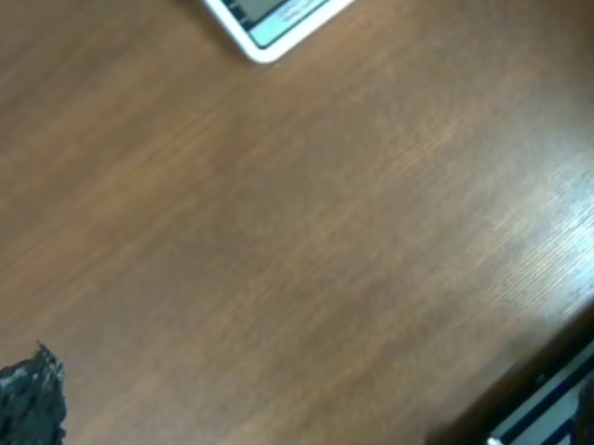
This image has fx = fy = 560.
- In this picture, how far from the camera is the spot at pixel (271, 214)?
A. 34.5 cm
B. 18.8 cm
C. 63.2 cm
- A.
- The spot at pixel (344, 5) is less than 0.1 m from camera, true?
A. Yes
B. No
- B.
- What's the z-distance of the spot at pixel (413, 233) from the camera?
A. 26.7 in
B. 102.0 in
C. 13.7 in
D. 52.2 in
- C.
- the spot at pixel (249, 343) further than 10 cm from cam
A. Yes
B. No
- A.
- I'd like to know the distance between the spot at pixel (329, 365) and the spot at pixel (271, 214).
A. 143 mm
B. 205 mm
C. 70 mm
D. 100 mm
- D.
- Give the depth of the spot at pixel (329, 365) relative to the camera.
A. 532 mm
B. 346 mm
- B.
